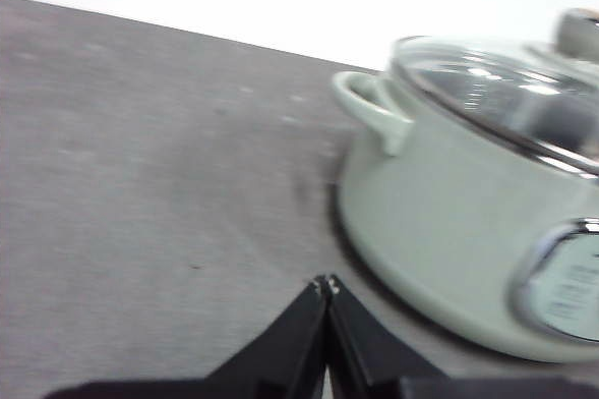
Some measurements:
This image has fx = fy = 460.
How would you describe where the knob located at (590, 36) is, relative to the fingers, on all three gripper axes? I need it in cm. Right: 15.8 centimeters, up: 6.5 centimeters and forward: 17.8 centimeters
